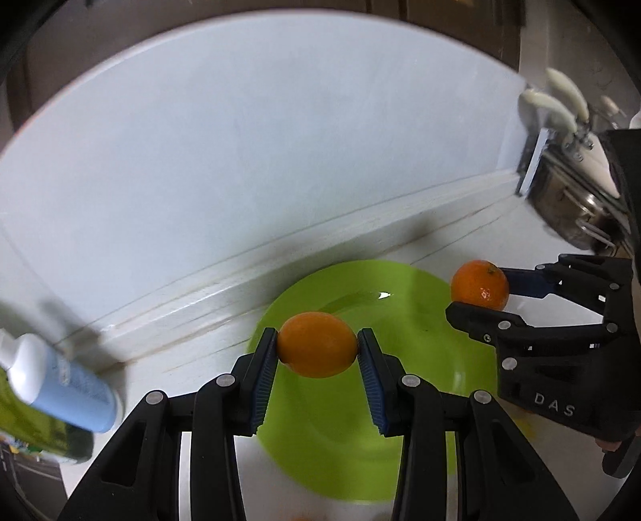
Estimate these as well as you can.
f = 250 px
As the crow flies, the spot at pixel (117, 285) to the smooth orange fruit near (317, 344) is 18.4 cm.
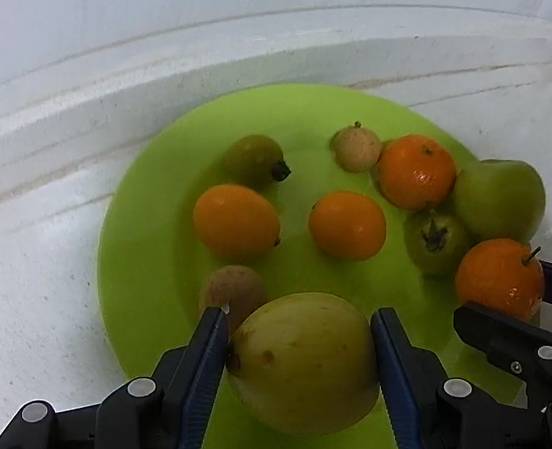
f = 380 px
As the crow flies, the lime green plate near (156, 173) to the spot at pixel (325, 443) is 14.3 cm.
